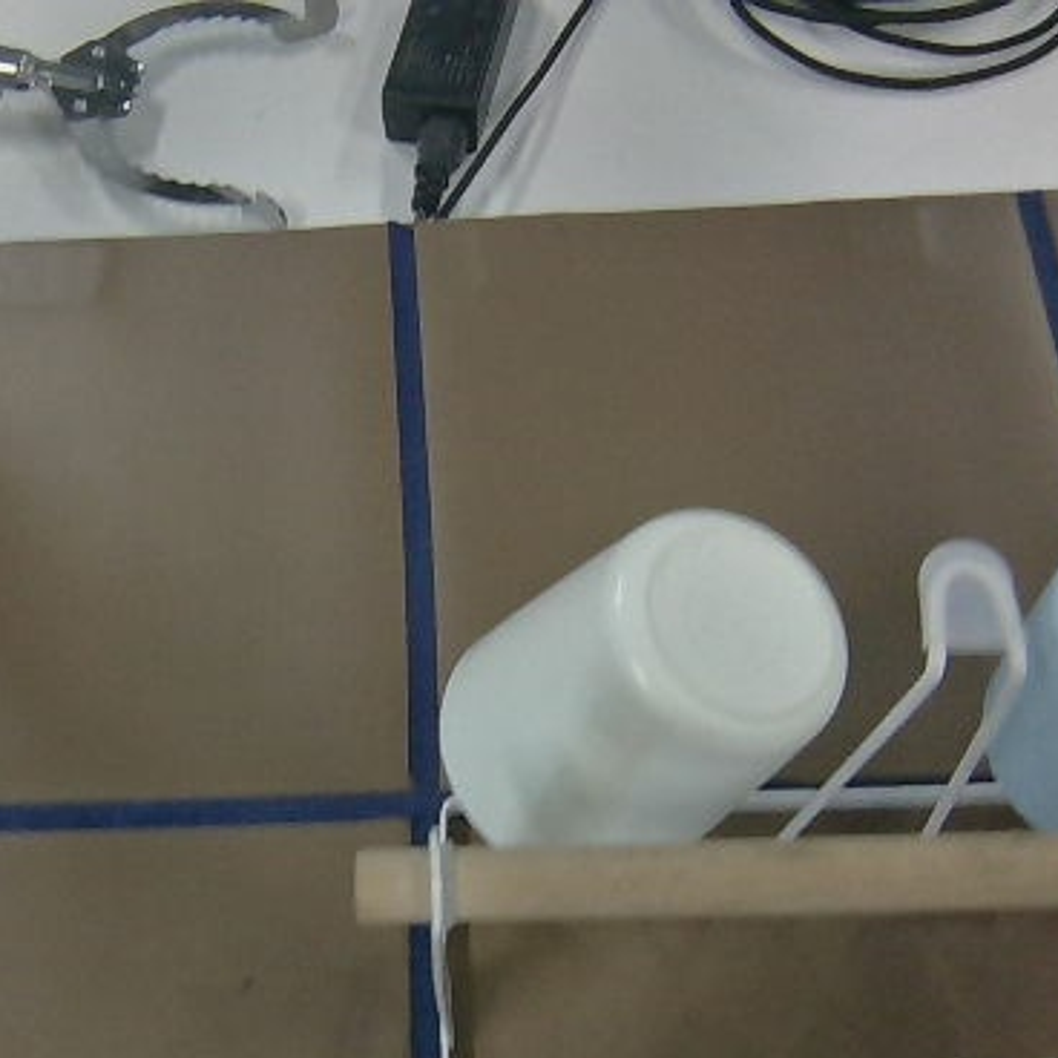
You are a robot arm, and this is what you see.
Ignore everything else; how wide is the cup at (628, 705)? I need it in cm. Reply in plain English.
=> The real-world width of the cup at (628, 705) is close to 6.0 cm.
what depth is the cup at (628, 705) at
I need it in cm. Reply in plain English.
=> The cup at (628, 705) has a depth from the camera of 27.1 cm.
Report the longest visible dimension of the cup at (628, 705). I need it in cm. Reply in plain English.
=> The longest side of the cup at (628, 705) is approximately 9.7 cm.
